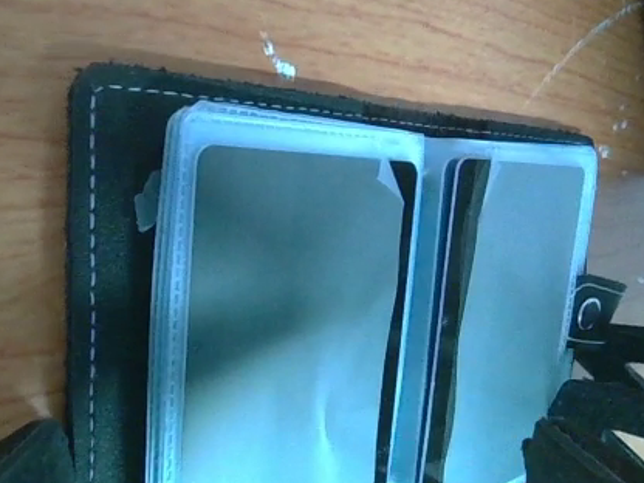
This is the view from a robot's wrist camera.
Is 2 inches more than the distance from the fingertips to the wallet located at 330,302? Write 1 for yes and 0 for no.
1
